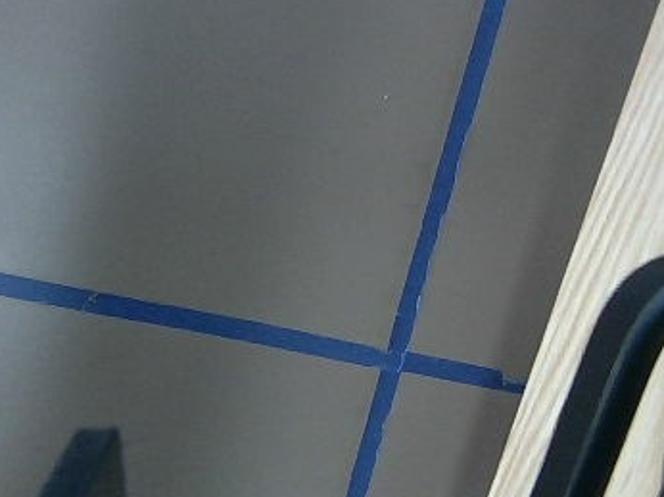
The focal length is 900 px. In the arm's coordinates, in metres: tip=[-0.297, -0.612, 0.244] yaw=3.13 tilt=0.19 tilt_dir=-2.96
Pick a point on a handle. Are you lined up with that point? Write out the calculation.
Handle: at (620, 407)
Going straight down, the gripper lands at: (263, 227)
Gap right in the picture: about 0.034 m
Gap up in the picture: about 0.012 m, ignoring height (the point only appears below the landing spot because of the viewpoint)
Picture right, in the arm's axes = (cos(yaw), sin(yaw)) = (cos(3.13), sin(3.13)) = (-1.000, 0.012)
Picture up, in the arm's axes = (-sin(yaw), cos(yaw)) = (-0.012, -1.000)
Move = gap right * picture right + gap up * picture up = 0.034 * (-1.000, 0.012) + 0.012 * (-0.012, -1.000) = (-0.034, -0.012) m
Goal = tip + move = (-0.297, -0.612) + (-0.034, -0.012) = (-0.331, -0.624) m
Distance to move = sqrt((-0.034)^2 + (-0.012)^2) = 0.036 m
Lined up (within 0.02 m)? 0.036 >= 0.02, so no
